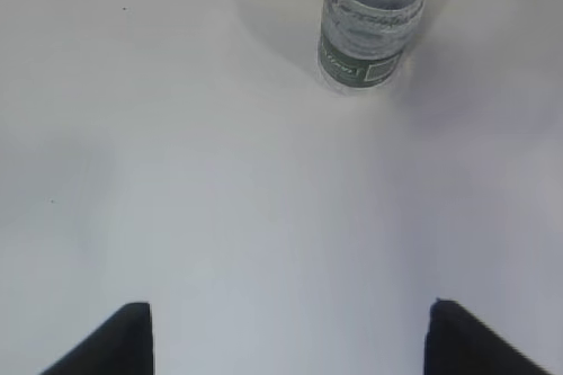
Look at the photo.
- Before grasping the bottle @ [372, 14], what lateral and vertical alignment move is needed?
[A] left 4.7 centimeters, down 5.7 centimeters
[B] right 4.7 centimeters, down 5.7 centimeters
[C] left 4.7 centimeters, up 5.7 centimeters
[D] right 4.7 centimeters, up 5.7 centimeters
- D
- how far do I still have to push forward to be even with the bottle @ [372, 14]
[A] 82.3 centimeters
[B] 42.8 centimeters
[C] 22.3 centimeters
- C
